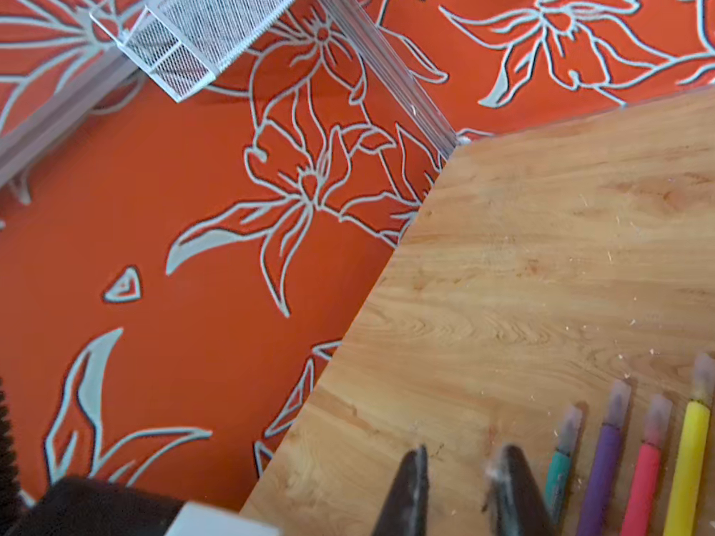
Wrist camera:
1. Give the depth of the spot at (711, 29) relative to the camera. (Unit: centimeters)
Roughly 44.4 cm.
2. Length of the straight line joining the spot at (602, 172) and the spot at (137, 80), in centimeters?
Roughly 57.6 cm.
3. How do the spot at (602, 172) and the spot at (545, 101) compare, which is closer to the camera?
The spot at (602, 172).
4. I need the actual distance from the spot at (146, 132) to the spot at (261, 409), not the on-screen one. (Unit: centimeters)
Roughly 37.0 cm.
